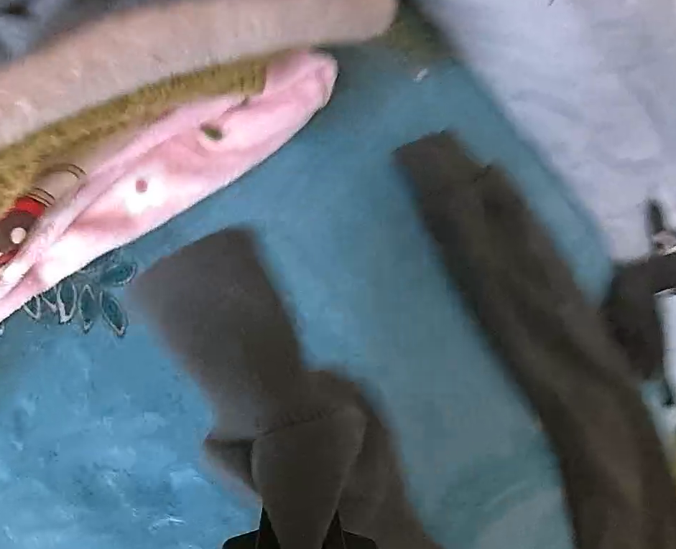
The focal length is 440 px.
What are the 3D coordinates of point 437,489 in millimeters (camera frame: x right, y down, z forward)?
(69, 137, 259)

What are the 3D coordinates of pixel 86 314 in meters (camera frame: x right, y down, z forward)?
(-0.141, 0.017, 0.221)

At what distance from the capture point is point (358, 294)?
29.3 cm

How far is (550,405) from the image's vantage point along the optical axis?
1.063 feet

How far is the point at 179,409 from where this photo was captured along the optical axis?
22.5 centimetres

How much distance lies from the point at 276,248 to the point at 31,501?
0.701ft

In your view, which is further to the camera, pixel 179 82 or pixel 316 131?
pixel 316 131

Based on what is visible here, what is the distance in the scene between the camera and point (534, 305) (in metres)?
0.344

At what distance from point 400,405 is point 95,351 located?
0.191 meters

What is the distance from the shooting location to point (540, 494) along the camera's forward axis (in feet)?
0.975

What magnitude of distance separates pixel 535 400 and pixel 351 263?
185mm

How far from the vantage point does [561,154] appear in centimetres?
43.5

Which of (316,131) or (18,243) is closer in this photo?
(18,243)

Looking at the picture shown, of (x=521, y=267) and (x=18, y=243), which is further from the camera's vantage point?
(x=521, y=267)

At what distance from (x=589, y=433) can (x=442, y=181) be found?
0.245 metres

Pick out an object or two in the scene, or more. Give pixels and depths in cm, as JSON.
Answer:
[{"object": "dark grey sweatpants", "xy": [559, 336], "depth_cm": 34.3}, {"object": "teal blanket", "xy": [56, 466], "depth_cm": 18.7}]

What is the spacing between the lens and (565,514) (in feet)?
0.998

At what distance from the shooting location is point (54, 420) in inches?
7.69
